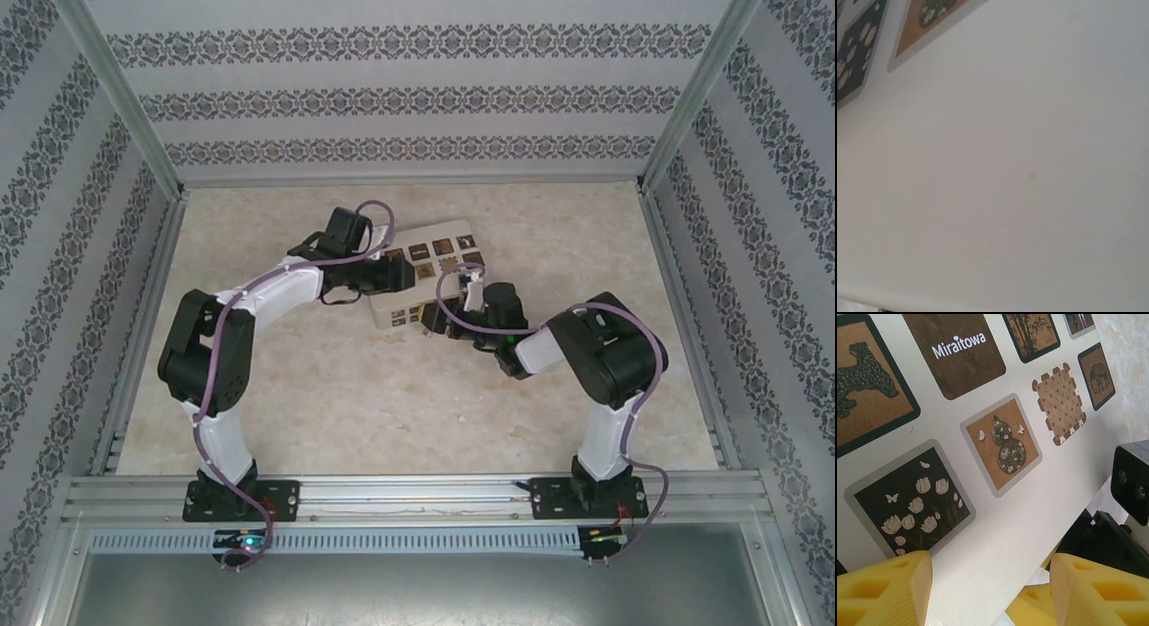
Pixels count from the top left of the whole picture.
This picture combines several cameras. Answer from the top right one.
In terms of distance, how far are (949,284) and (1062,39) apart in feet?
0.10

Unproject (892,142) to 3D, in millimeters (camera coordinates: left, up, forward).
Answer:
(18, 2, 74)

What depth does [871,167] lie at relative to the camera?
0.08 metres

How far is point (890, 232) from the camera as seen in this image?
62 millimetres

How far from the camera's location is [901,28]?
92 millimetres

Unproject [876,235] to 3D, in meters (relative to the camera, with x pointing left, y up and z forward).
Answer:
(0.020, -0.013, 0.066)

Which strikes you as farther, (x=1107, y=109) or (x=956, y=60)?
(x=956, y=60)

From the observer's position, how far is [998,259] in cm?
4.3

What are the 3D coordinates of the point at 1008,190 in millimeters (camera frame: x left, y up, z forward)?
(-2, -4, 46)

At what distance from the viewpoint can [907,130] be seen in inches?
2.79

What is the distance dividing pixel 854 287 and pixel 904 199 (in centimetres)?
1.9

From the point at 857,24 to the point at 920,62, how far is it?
0.195 ft

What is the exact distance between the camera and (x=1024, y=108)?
0.163 feet

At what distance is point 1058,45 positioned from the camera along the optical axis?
0.160 feet

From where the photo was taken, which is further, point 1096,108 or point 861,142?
point 861,142

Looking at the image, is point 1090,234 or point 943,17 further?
point 943,17

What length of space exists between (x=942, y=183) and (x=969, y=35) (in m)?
0.03

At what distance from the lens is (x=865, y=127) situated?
3.44 inches

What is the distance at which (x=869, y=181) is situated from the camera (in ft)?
0.25
